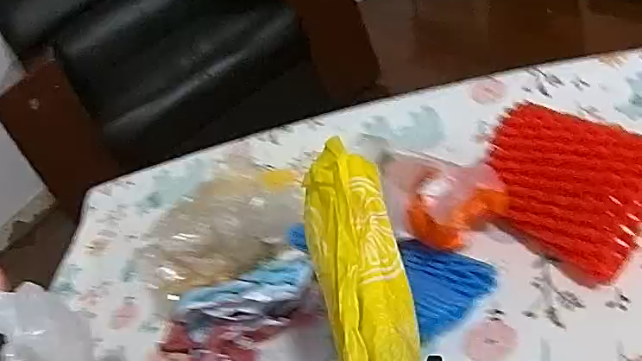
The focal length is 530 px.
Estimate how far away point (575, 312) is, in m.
0.213
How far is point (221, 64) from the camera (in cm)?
115.9
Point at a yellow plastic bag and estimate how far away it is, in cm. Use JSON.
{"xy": [353, 249], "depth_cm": 13.2}
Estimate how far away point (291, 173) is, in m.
0.346
